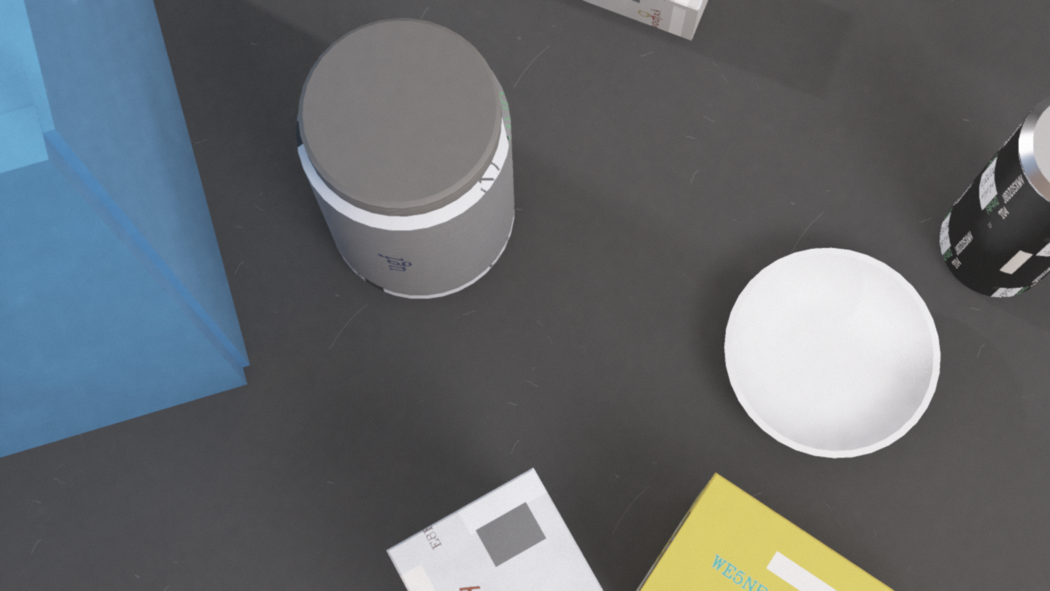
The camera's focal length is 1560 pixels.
Prompt: Determine whether the bowl at 832,352 or the jar at 409,156 is closer to the camera. Tell me briefly.
Response: That would be the jar.

Prompt: Guess how far the spot at 352,217 is from the lens. Report lengths in centimeters. Roughly is fine. Tell me briefly.
Response: Its depth is about 63 centimetres.

Prompt: Can you tell me whether the spot at 160,208 or the spot at 875,403 is closer to the camera? Tell me briefly.
Response: The spot at 160,208, by the look of it.

Prompt: What's the distance to the spot at 765,148 from the camera position (centimeters)? Roughly is fine. Tell me briefly.
Response: The camera is 75 centimetres from the spot at 765,148.

Prompt: How much distance separates the camera from the spot at 1048,103 (centimeters)? Roughly is fine. Tell me briefly.
Response: The camera is 62 centimetres from the spot at 1048,103.

Prompt: depth of the spot at 880,103
Report lengths in centimeters. Roughly is fine. Tell me briefly.
Response: Depth: 76 centimetres.

Prompt: Please tell me the depth of the spot at 127,393 as seen from the camera. Report lengths in centimeters. Roughly is fine. Tell me briefly.
Response: It's roughly 68 centimetres from the lens.

Prompt: Let me check the distance from the bowl at 832,352 to the jar at 409,156. Report lengths in centimeters. Roughly is fine. Tell me briefly.
Response: I'd say 23 centimetres.

